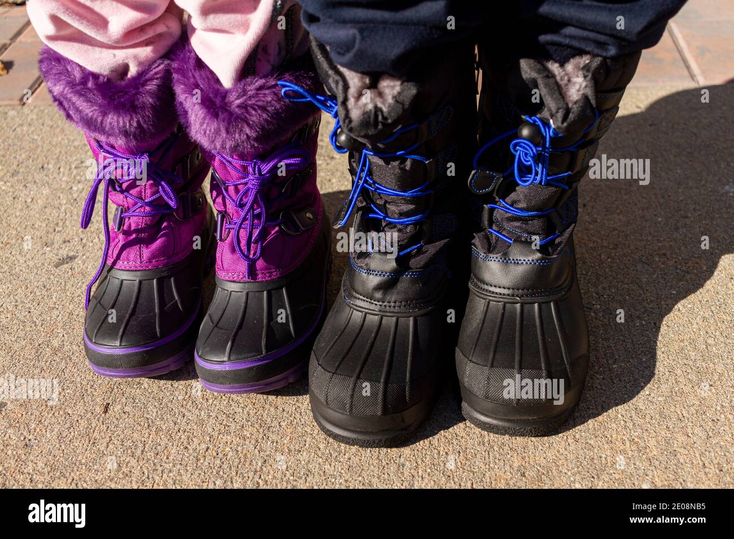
Question: Measure the boot shaft at pixel (402, 157) for me, longest side.
Answer: About 6.2 inches.

Question: Tell me the width of the boot shaft at pixel (402, 157) in the real world.
Answer: About 3.9 inches.

Question: How much is the width of the black winter boot at pixel (400, 244)?
Answer: About 4.0 inches.

Question: How wide is the purple snow boot at pixel (257, 225), for grasping purposes?
Answer: About 3.5 inches.

